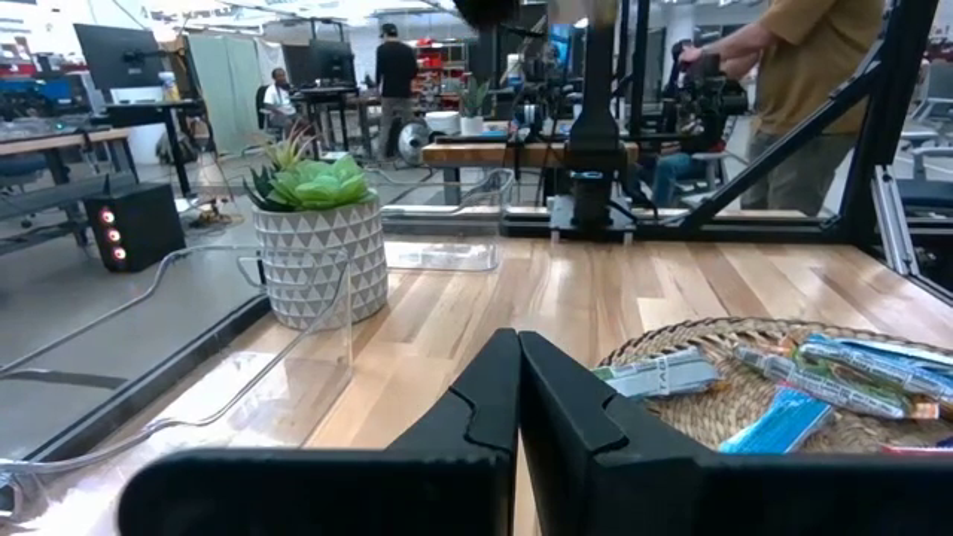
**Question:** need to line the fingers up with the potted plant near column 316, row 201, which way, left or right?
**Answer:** Left.

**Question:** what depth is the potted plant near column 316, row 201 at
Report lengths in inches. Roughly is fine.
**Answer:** 18 inches.

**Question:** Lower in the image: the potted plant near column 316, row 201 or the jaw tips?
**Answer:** The jaw tips.

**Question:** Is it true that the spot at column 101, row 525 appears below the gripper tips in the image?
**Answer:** Yes.

